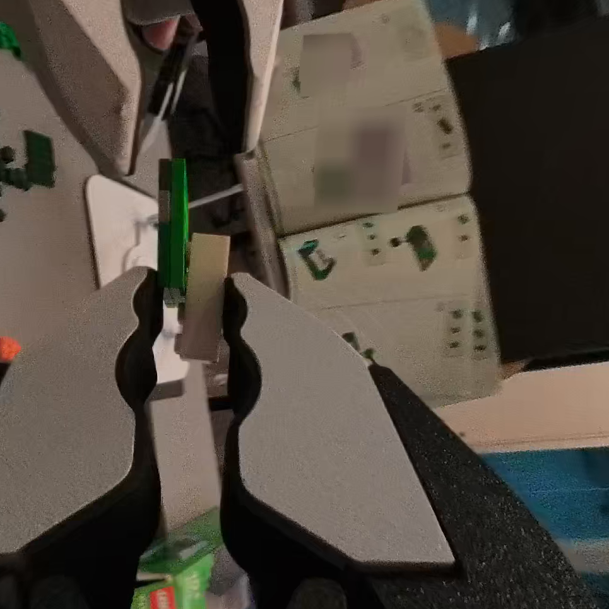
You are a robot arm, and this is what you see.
Looking at this photo, what's the depth of the tan brick at column 205, row 287? Reply in plain English.
Close to 12.3cm.
Can you see whether the spot at column 118, row 366 or the green plate at column 173, row 221 is farther from the camera? Reply in plain English.
Probably the green plate at column 173, row 221.
Which is closer to the camera if you compare the spot at column 489, row 106 and the spot at column 101, row 426? Reply in plain English.
I'd say the spot at column 101, row 426.
Quick check: how far is the green plate at column 173, row 221 from the spot at column 447, row 98? Reply in plain English.
It comes to 43.1cm.
